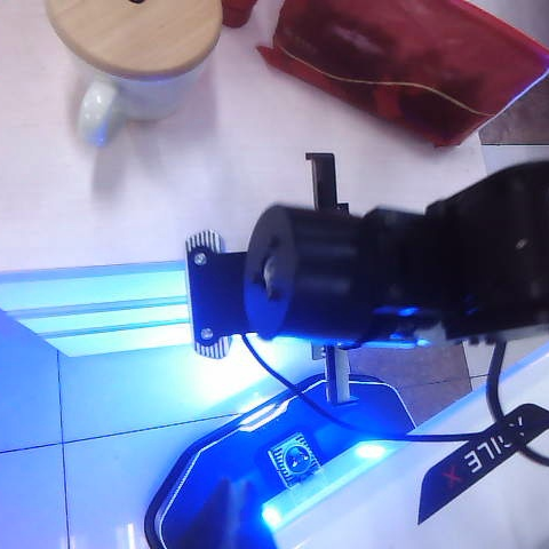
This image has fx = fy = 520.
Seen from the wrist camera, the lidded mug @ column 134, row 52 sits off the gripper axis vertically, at 4.6 cm up.
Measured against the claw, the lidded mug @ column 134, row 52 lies left.
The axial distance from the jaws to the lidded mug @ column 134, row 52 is 26.7 cm.
